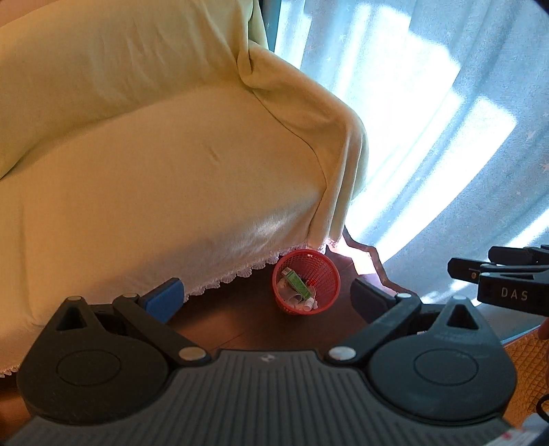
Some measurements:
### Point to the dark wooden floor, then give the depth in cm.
(240, 319), 75.7 cm

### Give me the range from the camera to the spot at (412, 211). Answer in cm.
71.7

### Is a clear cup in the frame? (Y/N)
N

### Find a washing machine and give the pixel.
Not in the image

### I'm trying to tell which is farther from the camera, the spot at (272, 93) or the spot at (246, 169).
spot at (272, 93)

